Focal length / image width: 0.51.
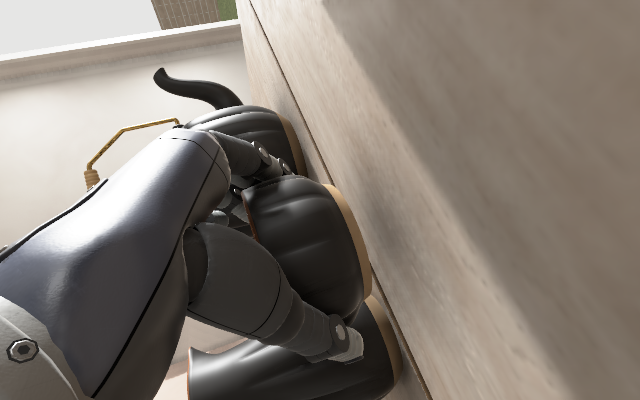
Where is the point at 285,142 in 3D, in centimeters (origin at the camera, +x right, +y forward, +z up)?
(-3.5, 34.3, 5.9)

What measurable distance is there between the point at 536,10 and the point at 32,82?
115.37 inches

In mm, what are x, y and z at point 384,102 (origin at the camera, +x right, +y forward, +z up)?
(31, 160, 47)

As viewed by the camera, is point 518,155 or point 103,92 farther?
point 103,92

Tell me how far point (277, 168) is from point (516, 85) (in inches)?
5.07

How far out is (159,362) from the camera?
7.6 cm

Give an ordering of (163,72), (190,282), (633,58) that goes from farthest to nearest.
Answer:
(163,72), (190,282), (633,58)

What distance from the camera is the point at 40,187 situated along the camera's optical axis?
2053 mm

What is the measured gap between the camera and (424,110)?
0.132 m

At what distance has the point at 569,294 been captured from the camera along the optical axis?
3.61 inches

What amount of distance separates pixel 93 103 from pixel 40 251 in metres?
2.663

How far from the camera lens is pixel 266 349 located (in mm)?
229

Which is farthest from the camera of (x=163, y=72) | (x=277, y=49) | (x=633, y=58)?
(x=163, y=72)

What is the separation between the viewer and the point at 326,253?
0.149 metres

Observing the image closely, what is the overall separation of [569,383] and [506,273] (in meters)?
0.035

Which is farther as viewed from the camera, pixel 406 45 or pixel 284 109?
pixel 284 109

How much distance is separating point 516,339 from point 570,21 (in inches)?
3.92

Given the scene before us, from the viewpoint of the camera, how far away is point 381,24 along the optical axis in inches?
5.66

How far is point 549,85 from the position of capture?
0.081 m

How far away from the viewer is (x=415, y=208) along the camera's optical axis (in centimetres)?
16.0

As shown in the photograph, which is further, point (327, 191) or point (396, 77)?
point (327, 191)

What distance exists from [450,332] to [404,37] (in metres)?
0.134

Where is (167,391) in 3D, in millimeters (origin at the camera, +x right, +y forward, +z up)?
(-715, 1569, -898)
